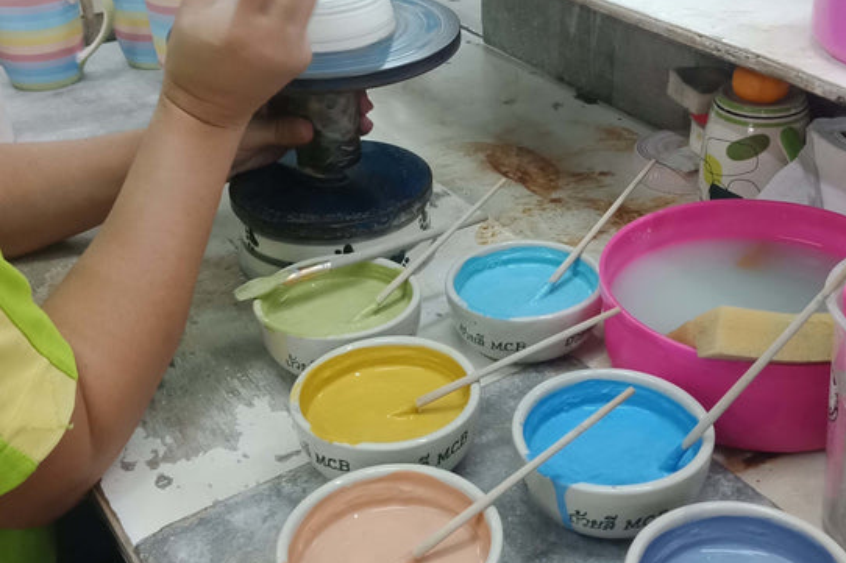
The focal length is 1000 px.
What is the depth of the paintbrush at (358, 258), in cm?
108.1
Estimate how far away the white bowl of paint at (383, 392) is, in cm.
91.8
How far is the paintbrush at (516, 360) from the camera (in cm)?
92.9
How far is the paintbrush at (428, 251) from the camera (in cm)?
106.2
